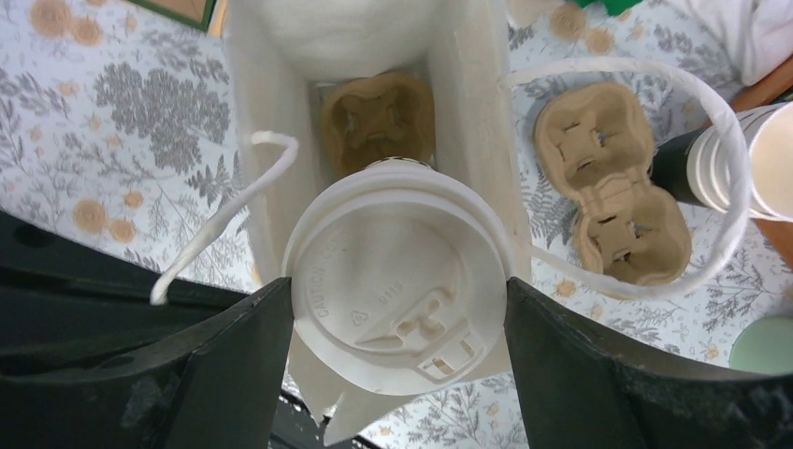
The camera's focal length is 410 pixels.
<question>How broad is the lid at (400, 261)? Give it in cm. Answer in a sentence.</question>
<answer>I'd say 8.2 cm.</answer>
